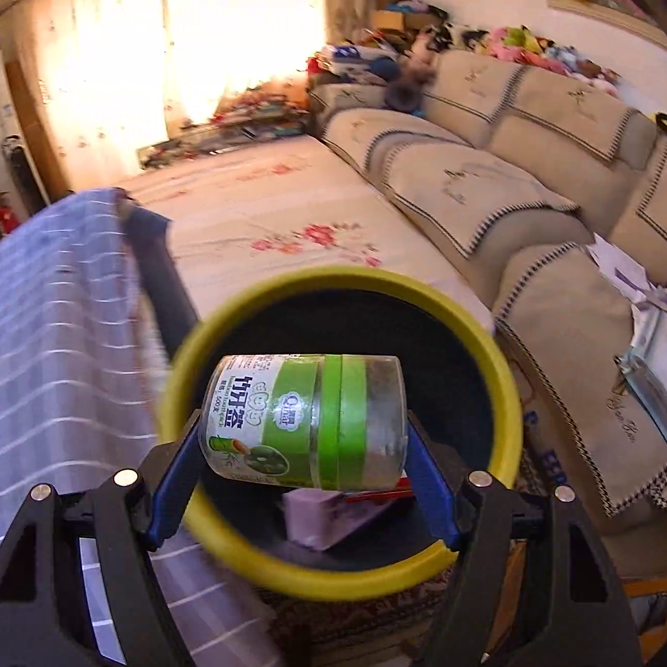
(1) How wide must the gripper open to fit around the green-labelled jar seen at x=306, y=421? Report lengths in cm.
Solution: Roughly 5.1 cm.
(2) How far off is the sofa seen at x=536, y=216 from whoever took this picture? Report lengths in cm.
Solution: Roughly 66.0 cm.
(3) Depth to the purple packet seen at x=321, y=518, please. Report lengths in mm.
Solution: Roughly 215 mm.
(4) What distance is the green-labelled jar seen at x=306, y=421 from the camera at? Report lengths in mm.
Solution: Roughly 102 mm.
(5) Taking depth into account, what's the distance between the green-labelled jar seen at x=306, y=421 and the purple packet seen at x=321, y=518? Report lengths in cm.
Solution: Roughly 16.0 cm.
